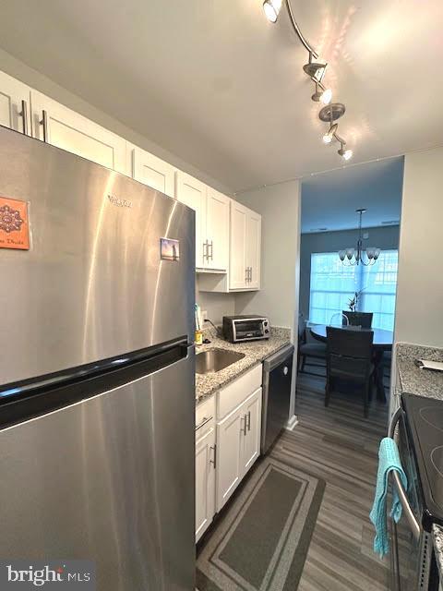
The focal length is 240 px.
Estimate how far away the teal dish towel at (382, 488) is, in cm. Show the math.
Edges: (394, 440), (378, 556)
Physical span ≈ 37.8 cm
Span in pixels = √((394 − 378)² + (556 − 440)²) = 117 px
Distance = focal length × physical span / span in pixels = 240 × 37.8 / 117 = 77.5 cm
